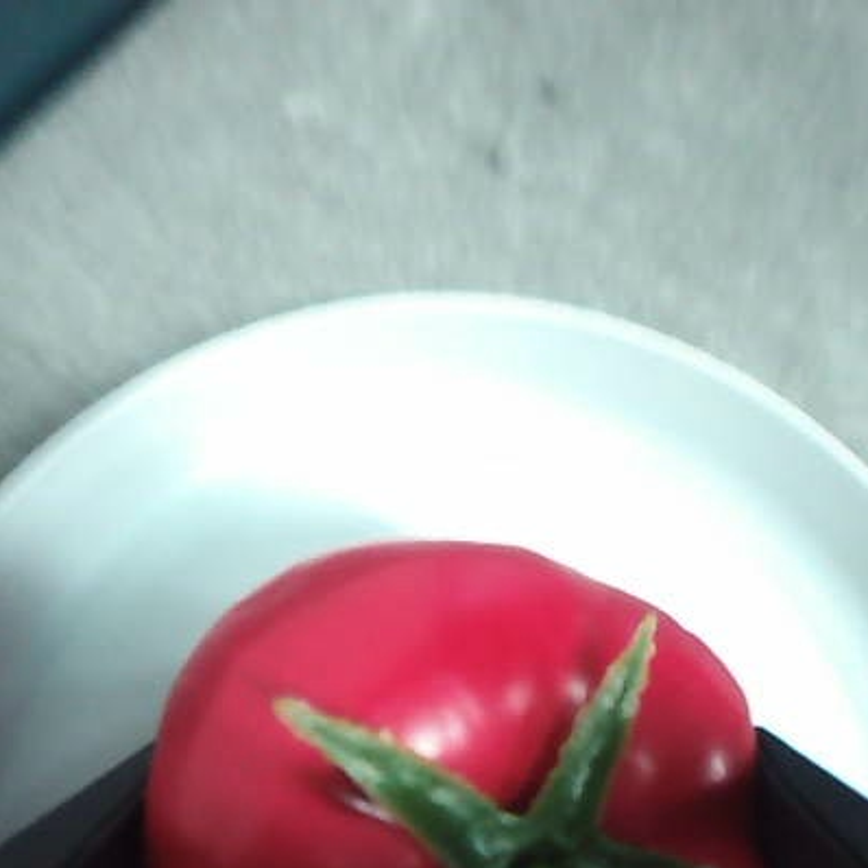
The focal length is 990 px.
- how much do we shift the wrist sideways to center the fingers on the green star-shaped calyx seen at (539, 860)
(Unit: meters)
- Right 0.006 m
